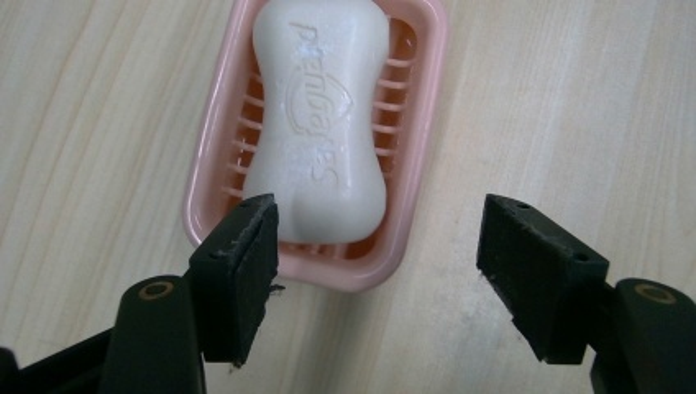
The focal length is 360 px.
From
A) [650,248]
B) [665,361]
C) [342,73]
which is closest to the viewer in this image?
[665,361]

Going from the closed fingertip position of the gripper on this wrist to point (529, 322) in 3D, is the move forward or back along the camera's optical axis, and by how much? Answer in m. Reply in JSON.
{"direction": "back", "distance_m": 0.036}

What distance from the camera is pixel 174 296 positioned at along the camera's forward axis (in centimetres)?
6.4

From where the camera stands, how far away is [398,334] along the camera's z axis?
15.9 centimetres

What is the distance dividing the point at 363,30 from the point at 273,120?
44mm

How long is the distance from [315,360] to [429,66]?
0.437 ft

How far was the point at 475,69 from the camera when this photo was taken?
0.168m

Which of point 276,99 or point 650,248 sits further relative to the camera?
point 650,248

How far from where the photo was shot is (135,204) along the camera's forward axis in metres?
0.165

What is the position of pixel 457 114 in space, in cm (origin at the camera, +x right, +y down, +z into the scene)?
(5.1, -3.9, 16.7)

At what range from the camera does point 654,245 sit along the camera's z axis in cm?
16.2

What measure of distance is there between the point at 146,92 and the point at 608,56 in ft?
0.722

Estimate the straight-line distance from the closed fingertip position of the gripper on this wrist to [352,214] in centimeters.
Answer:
1.0

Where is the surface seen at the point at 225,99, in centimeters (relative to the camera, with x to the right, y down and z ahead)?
(-4.7, -3.8, 13.8)

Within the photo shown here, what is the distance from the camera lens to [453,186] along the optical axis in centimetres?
16.4

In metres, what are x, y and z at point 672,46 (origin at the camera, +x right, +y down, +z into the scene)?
(0.153, -0.071, 0.168)

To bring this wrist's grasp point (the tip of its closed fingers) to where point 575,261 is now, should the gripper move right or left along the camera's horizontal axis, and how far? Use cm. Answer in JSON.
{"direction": "right", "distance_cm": 3.3}

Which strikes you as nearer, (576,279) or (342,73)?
(576,279)

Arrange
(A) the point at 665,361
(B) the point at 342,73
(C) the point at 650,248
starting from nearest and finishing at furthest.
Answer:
(A) the point at 665,361, (B) the point at 342,73, (C) the point at 650,248

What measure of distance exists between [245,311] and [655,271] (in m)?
0.184

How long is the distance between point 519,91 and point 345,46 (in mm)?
95

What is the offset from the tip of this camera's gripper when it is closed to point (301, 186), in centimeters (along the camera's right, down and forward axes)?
(-2.5, -1.1, 0.2)

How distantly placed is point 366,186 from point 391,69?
64 millimetres

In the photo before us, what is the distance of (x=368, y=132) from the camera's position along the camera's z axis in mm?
124

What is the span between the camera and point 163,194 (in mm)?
165

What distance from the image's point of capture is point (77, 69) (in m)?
0.170

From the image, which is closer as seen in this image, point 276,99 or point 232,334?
point 232,334
